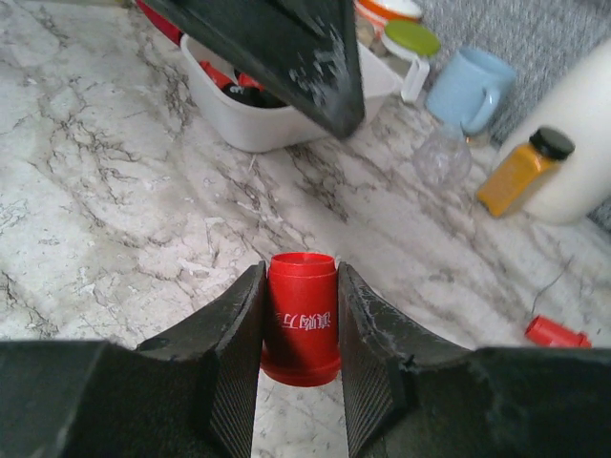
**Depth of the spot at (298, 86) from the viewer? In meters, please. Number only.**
0.126

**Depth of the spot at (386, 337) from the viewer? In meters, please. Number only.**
0.079

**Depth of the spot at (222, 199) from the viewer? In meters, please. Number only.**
0.361

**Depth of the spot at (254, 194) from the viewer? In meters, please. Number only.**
0.376

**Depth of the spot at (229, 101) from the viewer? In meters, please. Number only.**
0.350

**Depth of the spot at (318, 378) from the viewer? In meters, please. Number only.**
0.127

